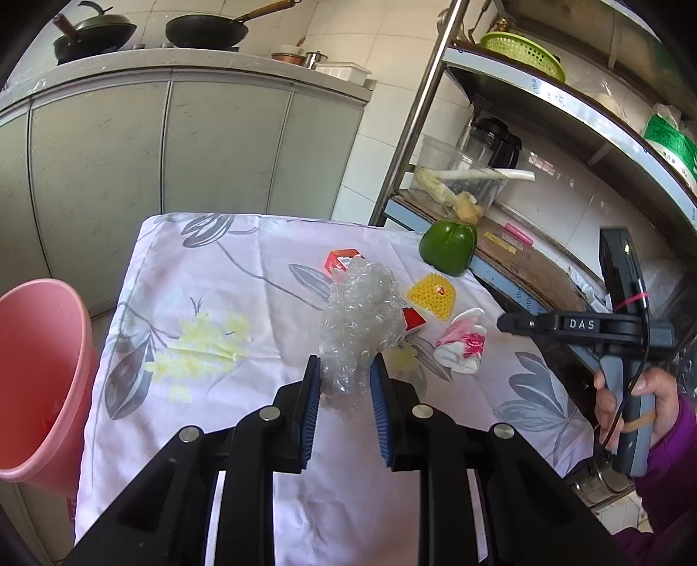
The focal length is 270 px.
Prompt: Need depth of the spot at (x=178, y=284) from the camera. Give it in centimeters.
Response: ~23.7 cm

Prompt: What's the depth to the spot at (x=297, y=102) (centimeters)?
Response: ~70.2 cm

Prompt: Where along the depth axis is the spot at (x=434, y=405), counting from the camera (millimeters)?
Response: ~222 mm

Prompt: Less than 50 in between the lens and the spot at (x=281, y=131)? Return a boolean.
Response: True

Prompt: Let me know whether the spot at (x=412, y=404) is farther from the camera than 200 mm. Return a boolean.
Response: False

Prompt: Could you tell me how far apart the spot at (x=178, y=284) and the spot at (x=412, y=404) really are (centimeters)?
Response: ~25.1 cm

